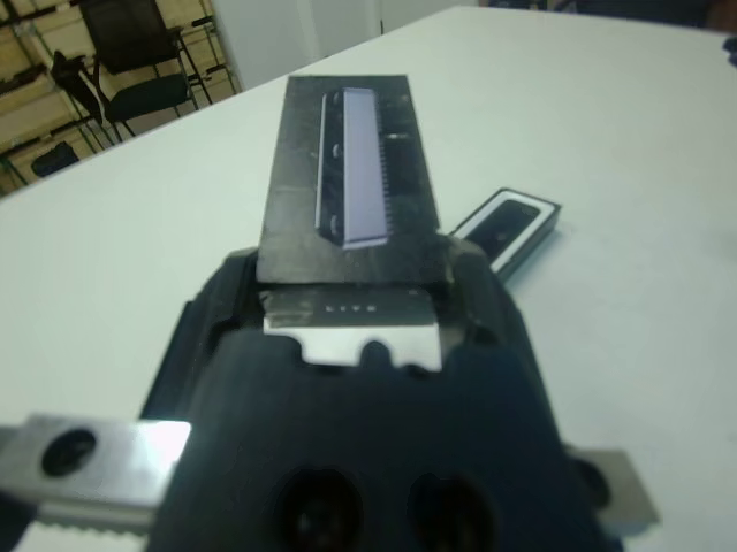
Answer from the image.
Prompt: Can you tell me which is farther away, the point at (x=176, y=309) or the point at (x=517, y=176)?
Options: the point at (x=517, y=176) | the point at (x=176, y=309)
Response: the point at (x=517, y=176)

Prompt: Can you tell me which is farther away, the point at (x=189, y=32) or the point at (x=95, y=334)?
Options: the point at (x=189, y=32) | the point at (x=95, y=334)
Response: the point at (x=189, y=32)

Prompt: Can you tell me which is farther away, the point at (x=207, y=59) or the point at (x=139, y=454)?
Options: the point at (x=139, y=454) | the point at (x=207, y=59)
Response: the point at (x=207, y=59)

Prompt: Report the depth value at the point at (x=613, y=382).
Options: 5.3 cm | 18.3 cm | 9.8 cm | 2.8 cm
Response: 18.3 cm

Prompt: Using depth, how far is the point at (x=139, y=454) from the point at (x=95, y=334)?
Options: 3.8 cm | 28.7 cm | 14.6 cm | 7.5 cm
Response: 28.7 cm

